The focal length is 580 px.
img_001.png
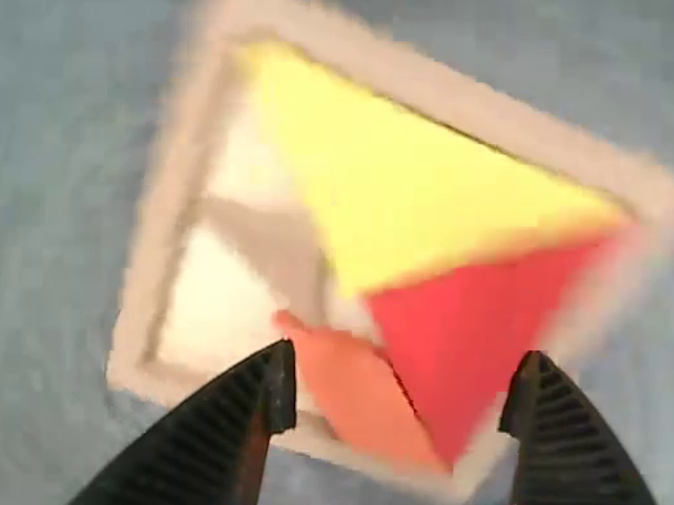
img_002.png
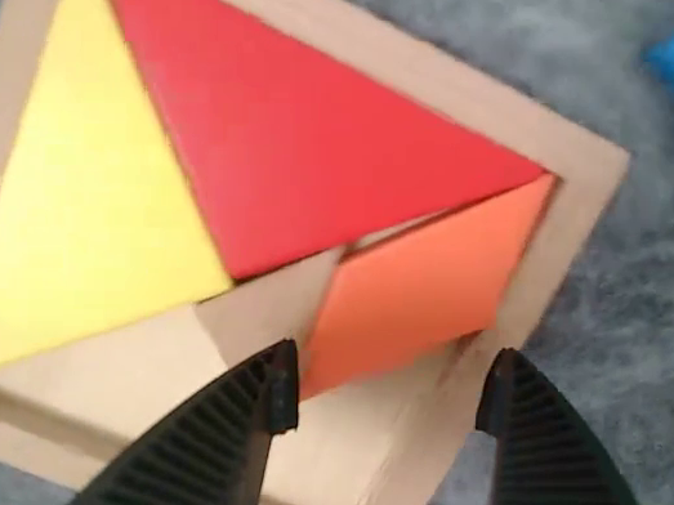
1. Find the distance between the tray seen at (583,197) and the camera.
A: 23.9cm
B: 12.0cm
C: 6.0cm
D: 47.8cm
B
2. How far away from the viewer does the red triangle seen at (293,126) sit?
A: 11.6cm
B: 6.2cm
A
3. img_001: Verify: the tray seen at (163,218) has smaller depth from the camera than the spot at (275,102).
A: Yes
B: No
B
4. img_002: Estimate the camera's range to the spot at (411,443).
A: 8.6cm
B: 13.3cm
B
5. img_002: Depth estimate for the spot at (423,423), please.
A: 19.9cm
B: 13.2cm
B
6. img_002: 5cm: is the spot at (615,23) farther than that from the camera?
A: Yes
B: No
A
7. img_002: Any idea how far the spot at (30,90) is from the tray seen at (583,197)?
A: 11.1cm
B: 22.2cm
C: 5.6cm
A
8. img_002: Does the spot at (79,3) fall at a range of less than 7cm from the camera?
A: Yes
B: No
B
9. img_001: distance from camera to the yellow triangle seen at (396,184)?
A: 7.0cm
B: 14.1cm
B
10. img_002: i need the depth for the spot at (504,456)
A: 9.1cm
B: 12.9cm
A
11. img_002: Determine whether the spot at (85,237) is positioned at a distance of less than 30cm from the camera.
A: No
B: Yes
B
